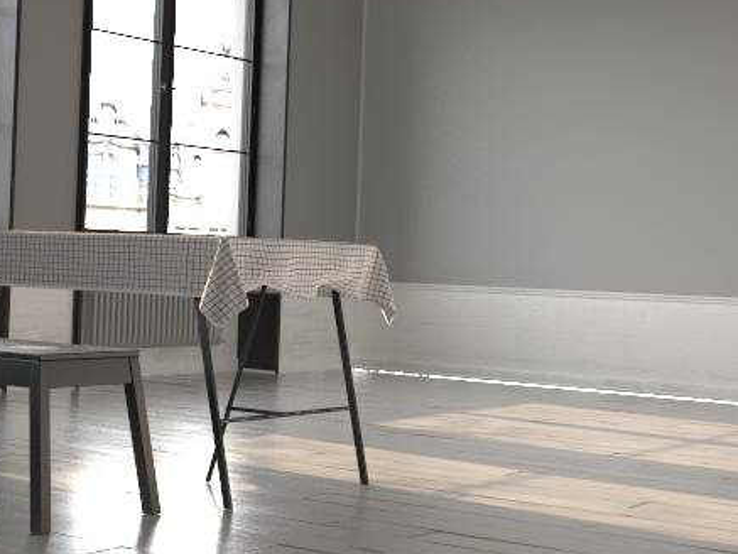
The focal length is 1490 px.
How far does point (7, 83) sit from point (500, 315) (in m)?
3.59

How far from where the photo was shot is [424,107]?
9.91 meters

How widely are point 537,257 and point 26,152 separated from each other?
134 inches

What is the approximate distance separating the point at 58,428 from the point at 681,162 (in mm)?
4422

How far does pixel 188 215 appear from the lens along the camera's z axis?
55977mm

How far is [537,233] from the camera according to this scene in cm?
945

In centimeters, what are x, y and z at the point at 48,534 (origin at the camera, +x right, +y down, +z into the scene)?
(-82, 66, 381)

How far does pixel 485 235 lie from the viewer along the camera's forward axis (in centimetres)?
966

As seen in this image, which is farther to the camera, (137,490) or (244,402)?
(244,402)

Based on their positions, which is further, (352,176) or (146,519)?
(352,176)

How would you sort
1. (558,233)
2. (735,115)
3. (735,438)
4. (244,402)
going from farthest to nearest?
(558,233)
(735,115)
(244,402)
(735,438)

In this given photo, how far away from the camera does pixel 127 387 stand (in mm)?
4164

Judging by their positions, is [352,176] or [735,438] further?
[352,176]

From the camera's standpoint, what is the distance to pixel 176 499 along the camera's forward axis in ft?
14.6

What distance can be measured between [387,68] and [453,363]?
204 centimetres

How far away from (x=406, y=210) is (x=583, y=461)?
175 inches

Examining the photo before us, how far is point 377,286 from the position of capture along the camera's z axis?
4.91 metres

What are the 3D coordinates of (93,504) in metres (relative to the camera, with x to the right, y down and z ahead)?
(-0.80, 0.66, 4.30)

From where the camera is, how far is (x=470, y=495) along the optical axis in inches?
188

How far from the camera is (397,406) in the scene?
301 inches

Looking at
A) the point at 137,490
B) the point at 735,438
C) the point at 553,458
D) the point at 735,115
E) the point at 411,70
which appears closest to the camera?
the point at 137,490

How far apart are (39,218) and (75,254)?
3.26 m

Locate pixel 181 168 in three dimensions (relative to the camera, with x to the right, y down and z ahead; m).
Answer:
(-7.02, -4.08, 55.53)
